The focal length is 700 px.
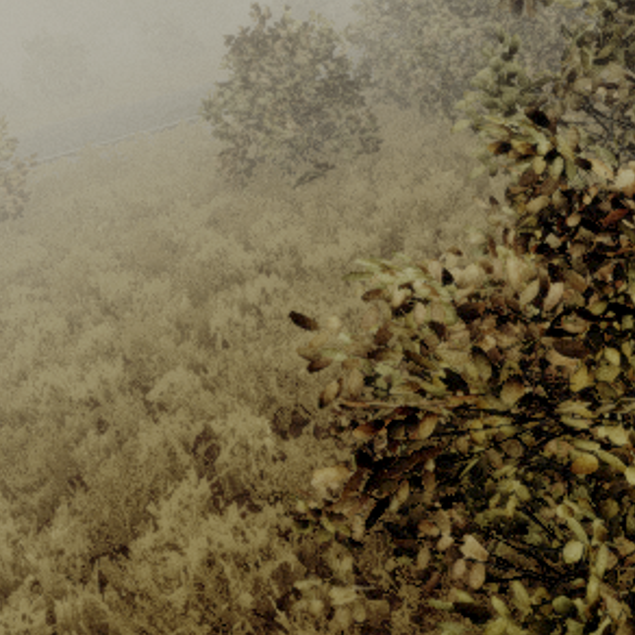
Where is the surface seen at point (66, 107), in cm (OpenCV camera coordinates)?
(-1082, -906, 2850)

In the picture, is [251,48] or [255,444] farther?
[251,48]

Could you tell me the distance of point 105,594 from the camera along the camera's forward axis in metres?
4.76

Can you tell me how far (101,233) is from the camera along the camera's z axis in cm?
1176

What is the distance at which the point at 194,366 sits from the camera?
24.0 ft

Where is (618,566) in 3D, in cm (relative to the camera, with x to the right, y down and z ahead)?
(91, 73, 233)

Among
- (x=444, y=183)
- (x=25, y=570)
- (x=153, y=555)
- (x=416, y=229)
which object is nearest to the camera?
(x=153, y=555)

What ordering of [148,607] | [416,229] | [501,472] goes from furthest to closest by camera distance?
1. [416,229]
2. [148,607]
3. [501,472]

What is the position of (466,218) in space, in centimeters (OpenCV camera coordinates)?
(186, -128, 868)

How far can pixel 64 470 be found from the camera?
20.1 feet

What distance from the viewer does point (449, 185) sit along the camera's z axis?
9486 millimetres

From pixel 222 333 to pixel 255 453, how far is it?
6.56ft

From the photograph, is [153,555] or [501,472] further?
[153,555]

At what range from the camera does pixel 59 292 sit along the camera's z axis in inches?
395

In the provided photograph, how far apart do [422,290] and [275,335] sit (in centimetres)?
526

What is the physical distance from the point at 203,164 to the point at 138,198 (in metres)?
2.77

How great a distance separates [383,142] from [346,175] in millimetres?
964

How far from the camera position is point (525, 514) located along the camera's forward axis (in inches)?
130

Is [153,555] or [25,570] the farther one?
[25,570]

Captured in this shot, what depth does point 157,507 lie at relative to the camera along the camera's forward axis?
215 inches

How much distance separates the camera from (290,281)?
8.90 meters

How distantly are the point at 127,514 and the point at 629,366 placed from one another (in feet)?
12.5

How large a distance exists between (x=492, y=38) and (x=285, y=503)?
370 inches
